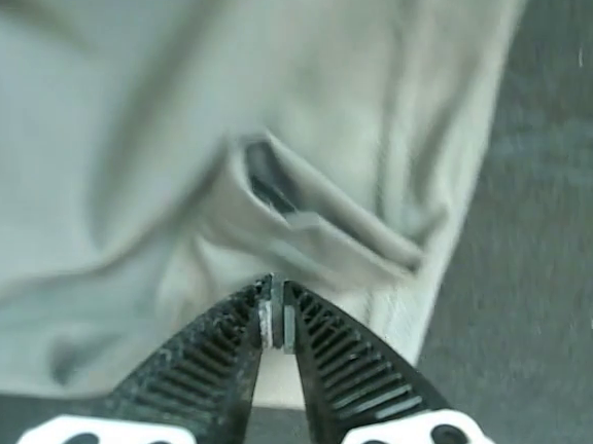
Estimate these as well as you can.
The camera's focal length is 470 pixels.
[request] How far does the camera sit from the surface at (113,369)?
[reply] 156mm
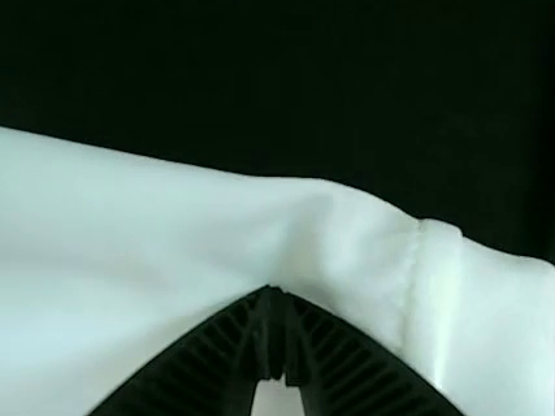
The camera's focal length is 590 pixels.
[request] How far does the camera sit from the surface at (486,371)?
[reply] 129mm
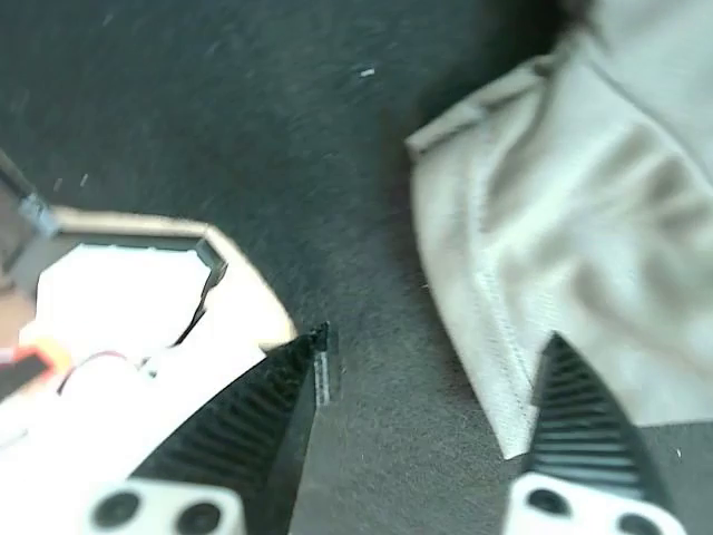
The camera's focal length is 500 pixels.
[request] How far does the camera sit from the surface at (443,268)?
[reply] 150mm
